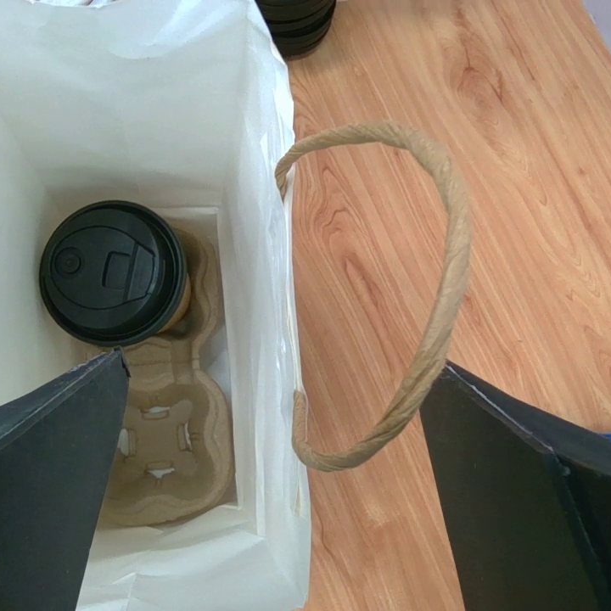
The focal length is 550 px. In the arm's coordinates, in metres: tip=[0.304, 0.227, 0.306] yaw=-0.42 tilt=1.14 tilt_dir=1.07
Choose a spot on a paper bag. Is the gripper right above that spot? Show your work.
Paper bag: pixel (55, 114)
Spot straight below the gripper: (219, 414)
Error right in the picture ≈ -0.087 m
Error up in the picture ≈ 0.126 m
Picture right, in the arm's axes = (cos(yaw), sin(yaw)) = (cos(-0.42), sin(-0.42)) = (0.913, -0.408)
Picture up, in the arm's axes = (-sin(yaw), cos(yaw)) = (0.408, 0.913)
Move = error right × picture right + error up × picture up = -0.087 × (0.913, -0.408) + 0.126 × (0.408, 0.913) = (-0.028, 0.151) m
Target = tip + move = (0.304, 0.227) + (-0.028, 0.151) = (0.276, 0.378) m
Length of the move = √((-0.028)² + 0.151²) = 0.154 m
Lined up (within 0.02 m)? 0.154 ≥ 0.02, so no
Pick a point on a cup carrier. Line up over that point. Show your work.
Cup carrier: pixel (163, 464)
Spot straight below the gripper: (219, 414)
Error right in the picture ≈ -0.038 m
Error up in the picture ≈ -0.035 m
Picture right, in the arm's axes = (cos(yaw), sin(yaw)) = (cos(-0.42), sin(-0.42)) = (0.913, -0.408)
Picture up, in the arm's axes = (-sin(yaw), cos(yaw)) = (0.408, 0.913)
Move = error right × picture right + error up × picture up = -0.038 × (0.913, -0.408) + (-0.035) × (0.408, 0.913) = (-0.049, -0.016) m
Target = tip + move = (0.304, 0.227) + (-0.049, -0.016) = (0.255, 0.211) m
Length of the move = √((-0.049)² + (-0.016)²) = 0.052 m
Lined up already (within 0.02 m)? 0.052 ≥ 0.02, so no
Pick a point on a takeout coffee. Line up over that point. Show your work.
Takeout coffee: pixel (111, 273)
Spot straight below the gripper: (219, 414)
Error right in the picture ≈ -0.070 m
Error up in the picture ≈ 0.077 m
Picture right, in the arm's axes = (cos(yaw), sin(yaw)) = (cos(-0.42), sin(-0.42)) = (0.913, -0.408)
Picture up, in the arm's axes = (-sin(yaw), cos(yaw)) = (0.408, 0.913)
Move = error right × picture right + error up × picture up = -0.070 × (0.913, -0.408) + 0.077 × (0.408, 0.913) = (-0.032, 0.099) m
Target = tip + move = (0.304, 0.227) + (-0.032, 0.099) = (0.272, 0.326) m
Length of the move = √((-0.032)² + 0.099²) = 0.104 m
Lined up already (within 0.02 m)? 0.104 ≥ 0.02, so no
